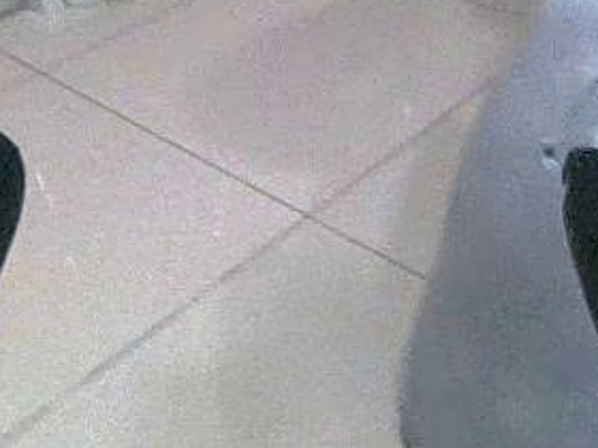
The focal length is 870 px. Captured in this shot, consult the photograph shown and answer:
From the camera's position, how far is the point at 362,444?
76.6 centimetres

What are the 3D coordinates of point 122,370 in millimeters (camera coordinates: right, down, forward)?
(-169, 139, 844)

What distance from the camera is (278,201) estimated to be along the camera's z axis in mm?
1024

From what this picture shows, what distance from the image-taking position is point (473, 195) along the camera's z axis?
61.4 cm

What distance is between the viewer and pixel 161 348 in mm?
863

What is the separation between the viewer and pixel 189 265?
95.0 centimetres

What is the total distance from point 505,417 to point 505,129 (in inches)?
7.47

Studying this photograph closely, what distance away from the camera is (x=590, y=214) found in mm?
99

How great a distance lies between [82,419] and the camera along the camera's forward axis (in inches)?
31.61

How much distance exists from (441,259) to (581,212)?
0.560 metres

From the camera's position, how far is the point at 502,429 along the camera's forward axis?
1.976 ft

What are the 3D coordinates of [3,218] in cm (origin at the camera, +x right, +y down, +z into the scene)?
(-3.1, 0.0, 9.0)

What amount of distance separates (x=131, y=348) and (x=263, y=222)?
0.219 m

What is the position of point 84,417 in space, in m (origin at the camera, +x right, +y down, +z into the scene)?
(-0.196, 0.175, 0.805)

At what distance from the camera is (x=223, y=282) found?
927 mm
